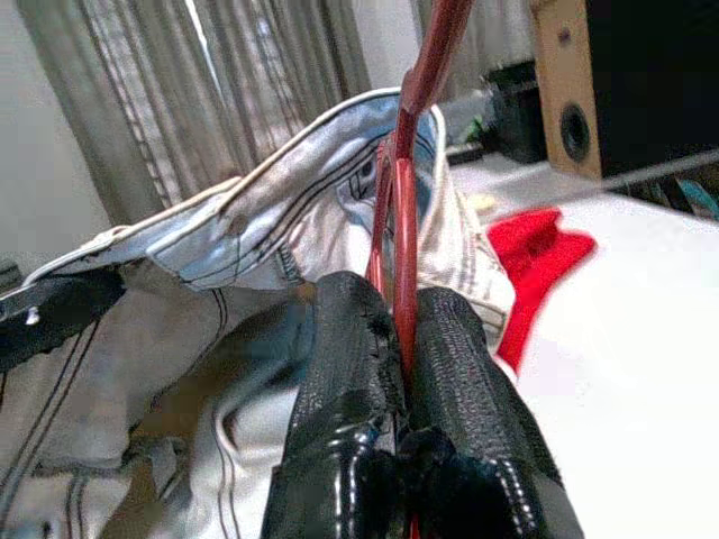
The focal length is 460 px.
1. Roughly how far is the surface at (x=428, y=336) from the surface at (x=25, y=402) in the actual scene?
The direct distance between the surface at (x=428, y=336) and the surface at (x=25, y=402) works out to 24.1 centimetres.
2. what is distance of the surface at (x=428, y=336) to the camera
Seen from the camera, the surface at (x=428, y=336) lies at a depth of 7.6 centimetres.
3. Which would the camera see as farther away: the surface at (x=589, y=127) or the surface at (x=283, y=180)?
In this photo, of the surface at (x=589, y=127) and the surface at (x=283, y=180), the more distant one is the surface at (x=589, y=127).
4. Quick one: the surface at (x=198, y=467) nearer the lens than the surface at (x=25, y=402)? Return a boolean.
False
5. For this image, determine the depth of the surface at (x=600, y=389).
In this image, the depth of the surface at (x=600, y=389) is roughly 32.2 centimetres.
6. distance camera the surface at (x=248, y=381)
Looking through the camera, the surface at (x=248, y=381) is about 32.9 centimetres away.
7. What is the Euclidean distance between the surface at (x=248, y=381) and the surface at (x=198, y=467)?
The distance separating the surface at (x=248, y=381) and the surface at (x=198, y=467) is roughly 6.5 centimetres.
